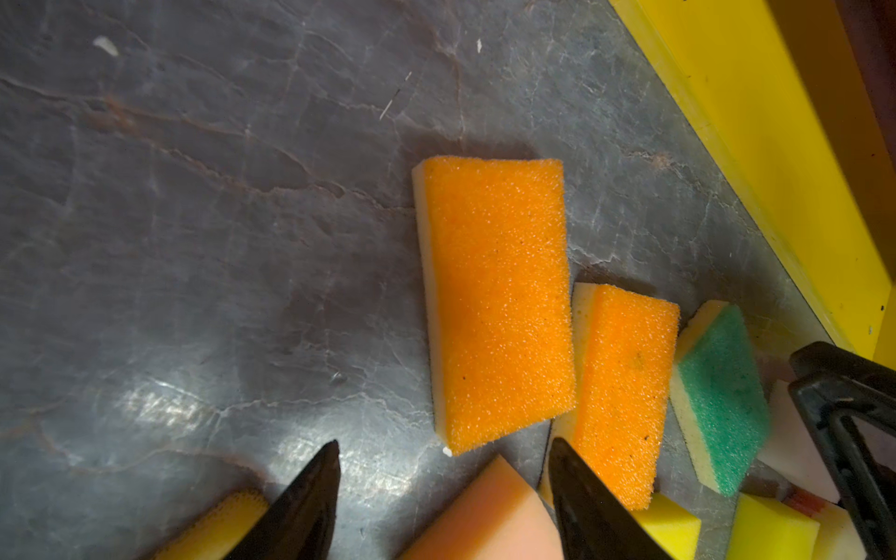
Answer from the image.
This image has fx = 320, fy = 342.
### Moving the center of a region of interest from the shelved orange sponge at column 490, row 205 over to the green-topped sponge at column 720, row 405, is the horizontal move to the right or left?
Right

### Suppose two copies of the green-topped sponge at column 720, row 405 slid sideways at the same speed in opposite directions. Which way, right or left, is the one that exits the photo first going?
Right

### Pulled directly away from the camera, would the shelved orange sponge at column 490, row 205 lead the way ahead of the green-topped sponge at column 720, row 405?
No

